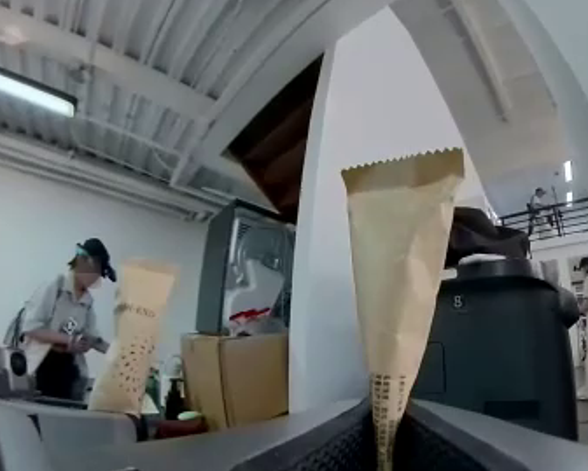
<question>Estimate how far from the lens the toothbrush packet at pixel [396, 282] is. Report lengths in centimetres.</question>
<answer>7.8 cm</answer>
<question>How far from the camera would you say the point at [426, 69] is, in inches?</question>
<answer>86.4 in</answer>
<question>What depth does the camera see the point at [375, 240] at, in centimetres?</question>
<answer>8.5 cm</answer>
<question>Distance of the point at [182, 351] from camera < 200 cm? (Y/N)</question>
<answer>Y</answer>
